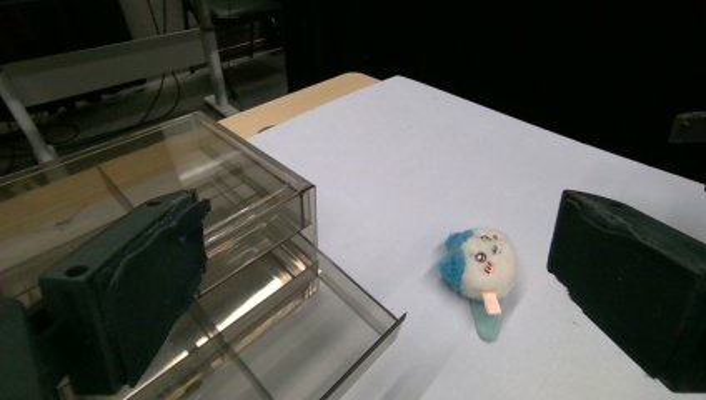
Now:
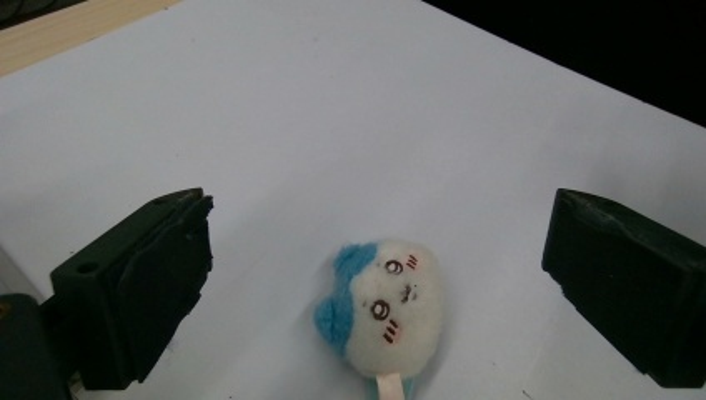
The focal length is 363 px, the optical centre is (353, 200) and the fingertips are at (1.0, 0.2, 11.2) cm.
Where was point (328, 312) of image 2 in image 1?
[449, 261]
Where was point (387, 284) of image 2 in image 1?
[483, 245]
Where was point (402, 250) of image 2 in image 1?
[489, 231]
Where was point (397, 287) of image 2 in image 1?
[489, 246]
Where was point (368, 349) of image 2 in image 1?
[476, 276]
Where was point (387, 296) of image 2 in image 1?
[484, 250]
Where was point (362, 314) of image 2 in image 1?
[470, 259]
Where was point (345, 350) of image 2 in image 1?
[461, 279]
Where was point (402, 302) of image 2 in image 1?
[493, 253]
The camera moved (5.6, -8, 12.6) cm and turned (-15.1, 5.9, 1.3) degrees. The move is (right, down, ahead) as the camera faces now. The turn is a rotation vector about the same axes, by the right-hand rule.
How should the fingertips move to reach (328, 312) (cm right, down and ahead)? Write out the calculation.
In image 1: (449, 261)
Lens distortion: small
With the camera's turn undone = (449, 261) rotated by (15.1, -5.9, -1.3) degrees = (409, 163)
Disparity in y = 163 - 312 = -149 px
Pixels from centre = 163 - 200 = -37 px
Depth = (focal length * move down - pixels from centre * move ahead) / disparity = (363 * (-8) - (-37) * 12.6) / (-149) = (-2904 - (-466.2)) / (-149) = -2437.8 / (-149) = 16.4 cm
Right of the camera = (x - centre x) * depth / focal length = (328 - 353) * 16.4 / 363 = -1.1 cm
Down from the camera = (y - centre y) * depth / focal length = (312 - 200) * 16.4 / 363 = 5.1 cm
From the fingertips = (right, down, depth) - fingertips = (-1.1, 5.1, 16.4) - (1.0, 0.2, 11.2) = (-2.1, 4.9, 5.2) cm
Between the fingers? no
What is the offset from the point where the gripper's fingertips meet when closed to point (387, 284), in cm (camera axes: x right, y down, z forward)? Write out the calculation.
In image 1: (483, 245)
Lens distortion: small
With the camera's turn undone = (483, 245) rotated by (15.1, -5.9, -1.3) degrees = (442, 146)
Disparity in y = 146 - 284 = -138 px
Pixels from centre = 146 - 200 = -54 px
Depth = (focal length * move down - pixels from centre * move ahead) / disparity = (363 * (-8) - (-54) * 12.6) / (-138) = (-2904 - (-680.4)) / (-138) = -2223.6 / (-138) = 16.1 cm
Right of the camera = (x - centre x) * depth / focal length = (387 - 353) * 16.1 / 363 = 1.5 cm
Down from the camera = (y - centre y) * depth / focal length = (284 - 200) * 16.1 / 363 = 3.7 cm
From the fingertips = (right, down, depth) - fingertips = (1.5, 3.7, 16.1) - (1.0, 0.2, 11.2) = (0.5, 3.5, 4.9) cm
Between the fingers? no
